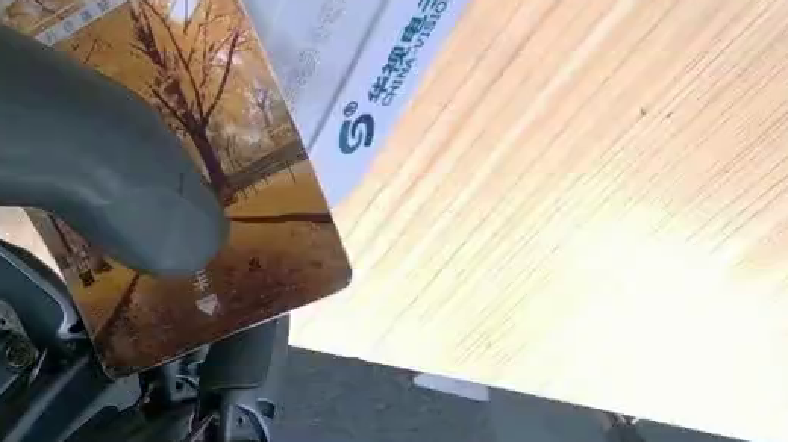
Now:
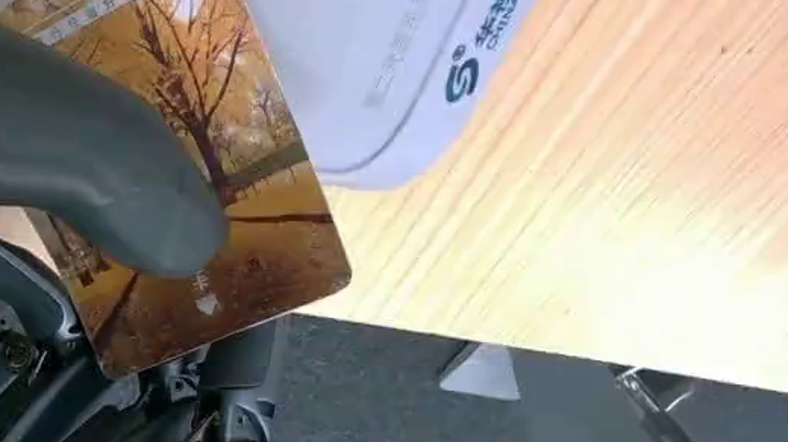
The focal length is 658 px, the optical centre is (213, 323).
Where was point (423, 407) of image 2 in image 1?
[396, 401]
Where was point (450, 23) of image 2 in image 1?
[345, 81]
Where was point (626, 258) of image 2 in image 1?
[548, 298]
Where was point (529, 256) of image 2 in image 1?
[451, 291]
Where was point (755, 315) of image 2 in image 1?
[677, 358]
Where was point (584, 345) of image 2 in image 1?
[507, 376]
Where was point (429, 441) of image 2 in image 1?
[399, 434]
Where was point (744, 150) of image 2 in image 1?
[665, 206]
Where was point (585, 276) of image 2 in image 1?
[507, 312]
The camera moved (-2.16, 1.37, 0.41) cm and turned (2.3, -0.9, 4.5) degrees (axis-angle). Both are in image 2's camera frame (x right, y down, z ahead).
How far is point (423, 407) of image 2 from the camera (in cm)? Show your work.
Same point in image 1: (396, 401)
Lens distortion: small
Corrected for the turn = (396, 401) rotated by (-2.3, 0.9, -4.5) degrees = (415, 413)
Shift in x = 415 - 423 = -8 px, too small to triangulate
Depth by eye ≈ 167.4 cm
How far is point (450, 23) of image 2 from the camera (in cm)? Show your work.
Same point in image 1: (345, 81)
Lens distortion: small
Corrected for the turn = (345, 81) rotated by (-2.3, 0.9, -4.5) degrees = (336, 100)
Shift in x = 336 - 450 = -114 px
Pixels from centre = 336 - 213 = 123 px
Depth = (focal length × move right - pixels from centre × move ahead) / shift = (658 × (-2.16) - 123 × 0.41) / (-114) = (-1421.28 - 50.43) / (-114) = -1471.71 / (-114) = 12.9 cm
